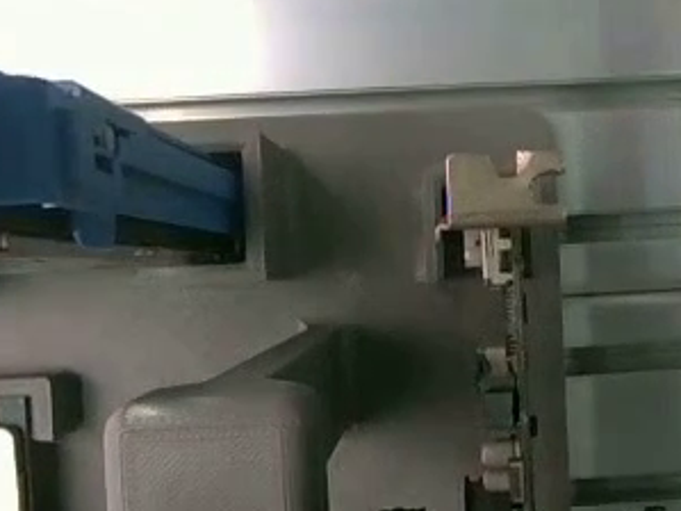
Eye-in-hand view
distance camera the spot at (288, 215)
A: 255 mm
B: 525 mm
A
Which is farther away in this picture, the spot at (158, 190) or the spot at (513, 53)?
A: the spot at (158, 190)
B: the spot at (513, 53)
B
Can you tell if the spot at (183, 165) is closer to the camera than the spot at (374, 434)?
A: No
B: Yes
B
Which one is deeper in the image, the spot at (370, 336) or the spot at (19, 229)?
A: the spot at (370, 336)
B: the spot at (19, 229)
A
